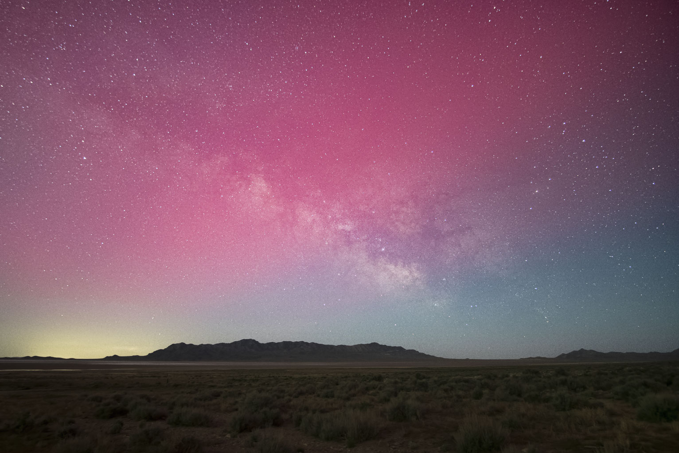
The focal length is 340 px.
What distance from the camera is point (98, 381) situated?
39.3m

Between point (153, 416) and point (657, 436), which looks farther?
point (153, 416)

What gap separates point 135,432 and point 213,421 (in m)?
3.08

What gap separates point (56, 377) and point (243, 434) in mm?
50316

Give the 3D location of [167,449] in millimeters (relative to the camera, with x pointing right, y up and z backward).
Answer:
(-4859, -6307, -9625)

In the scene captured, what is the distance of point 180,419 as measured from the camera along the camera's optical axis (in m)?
14.1

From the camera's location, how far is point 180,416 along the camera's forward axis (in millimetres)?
14250

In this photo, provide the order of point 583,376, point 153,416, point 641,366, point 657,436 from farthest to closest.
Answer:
point 641,366, point 583,376, point 153,416, point 657,436

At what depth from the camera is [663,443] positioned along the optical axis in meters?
8.94

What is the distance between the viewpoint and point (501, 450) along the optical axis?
29.0 feet

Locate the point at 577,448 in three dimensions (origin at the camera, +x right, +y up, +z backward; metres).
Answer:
(6.37, -5.93, -9.09)

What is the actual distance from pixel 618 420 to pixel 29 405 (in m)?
29.3

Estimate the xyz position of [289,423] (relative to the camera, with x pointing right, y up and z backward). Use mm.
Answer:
(-2055, -8093, -14023)

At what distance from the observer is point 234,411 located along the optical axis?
56.5 ft

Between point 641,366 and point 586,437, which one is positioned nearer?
point 586,437

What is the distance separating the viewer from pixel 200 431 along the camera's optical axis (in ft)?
42.0

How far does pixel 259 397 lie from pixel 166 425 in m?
4.58

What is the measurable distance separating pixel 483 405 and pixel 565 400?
348 centimetres

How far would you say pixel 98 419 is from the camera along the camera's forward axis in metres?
15.8

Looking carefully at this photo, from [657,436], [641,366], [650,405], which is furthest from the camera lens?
[641,366]

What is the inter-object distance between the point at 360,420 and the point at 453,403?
694cm

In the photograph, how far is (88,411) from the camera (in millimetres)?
17703

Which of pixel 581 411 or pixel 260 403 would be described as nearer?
pixel 581 411
